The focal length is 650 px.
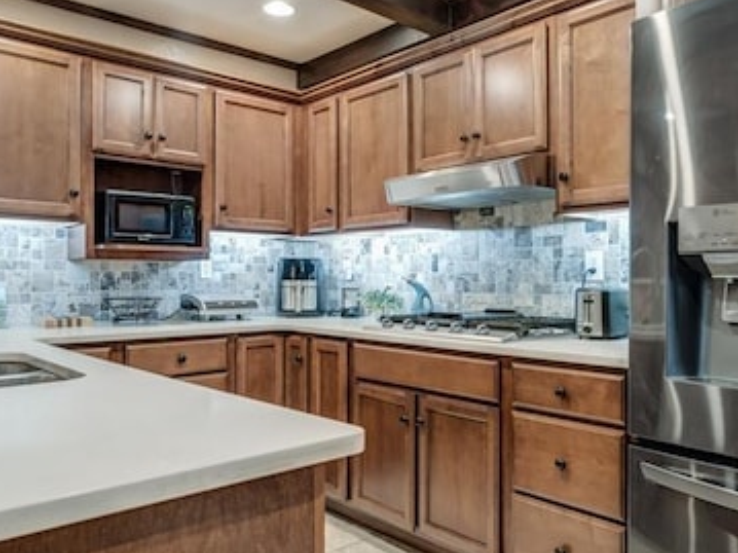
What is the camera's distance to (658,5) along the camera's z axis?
1.94m

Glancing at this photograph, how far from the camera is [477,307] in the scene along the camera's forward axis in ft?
10.4

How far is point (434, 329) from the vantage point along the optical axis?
2792 mm

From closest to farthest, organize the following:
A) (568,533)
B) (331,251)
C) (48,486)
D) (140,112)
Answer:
(48,486) < (568,533) < (140,112) < (331,251)

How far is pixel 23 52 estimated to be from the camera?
9.68 ft

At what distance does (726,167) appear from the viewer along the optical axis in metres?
1.54

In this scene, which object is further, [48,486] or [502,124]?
[502,124]

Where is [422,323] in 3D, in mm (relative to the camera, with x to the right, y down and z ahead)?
(247, 222, 2976)

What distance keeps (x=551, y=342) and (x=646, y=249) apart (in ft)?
2.25

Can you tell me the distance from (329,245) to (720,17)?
110 inches

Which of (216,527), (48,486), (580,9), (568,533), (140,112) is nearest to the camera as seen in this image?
(48,486)

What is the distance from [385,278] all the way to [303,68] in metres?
1.45

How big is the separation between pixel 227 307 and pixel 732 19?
2821 millimetres

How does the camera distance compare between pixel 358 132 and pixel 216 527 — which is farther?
pixel 358 132

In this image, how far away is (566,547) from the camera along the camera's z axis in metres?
2.06

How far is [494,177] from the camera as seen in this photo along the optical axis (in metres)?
2.60

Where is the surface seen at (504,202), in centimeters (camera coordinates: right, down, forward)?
(63, -34, 304)

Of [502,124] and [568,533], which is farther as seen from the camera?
[502,124]

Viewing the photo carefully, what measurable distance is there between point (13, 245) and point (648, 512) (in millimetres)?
2966

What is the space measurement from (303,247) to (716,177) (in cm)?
294

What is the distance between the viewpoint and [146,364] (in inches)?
114

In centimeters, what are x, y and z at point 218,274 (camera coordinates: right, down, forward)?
(-88, 0, 387)

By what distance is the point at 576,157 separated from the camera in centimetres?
247
